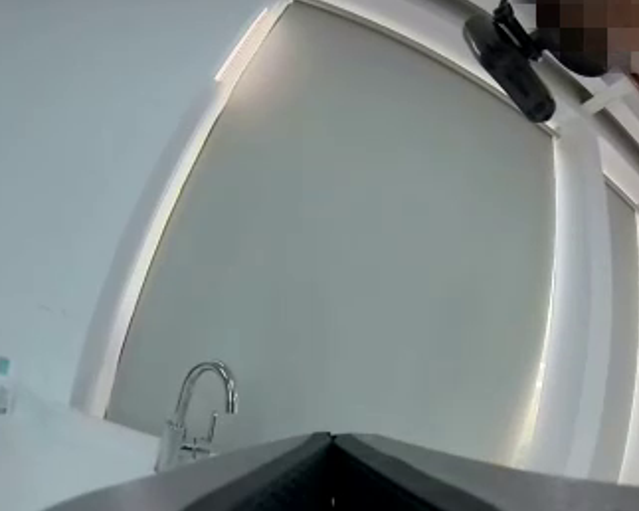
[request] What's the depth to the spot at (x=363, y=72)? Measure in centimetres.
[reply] 116.9 cm.
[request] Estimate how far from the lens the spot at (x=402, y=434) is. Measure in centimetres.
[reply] 84.3 cm.
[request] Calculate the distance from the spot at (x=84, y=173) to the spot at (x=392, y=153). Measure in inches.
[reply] 38.9 in.
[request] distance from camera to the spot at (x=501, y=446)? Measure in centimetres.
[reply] 92.6 cm.
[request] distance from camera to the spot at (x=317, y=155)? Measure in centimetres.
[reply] 101.3 cm.
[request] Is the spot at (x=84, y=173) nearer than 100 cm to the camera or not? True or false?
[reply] True.
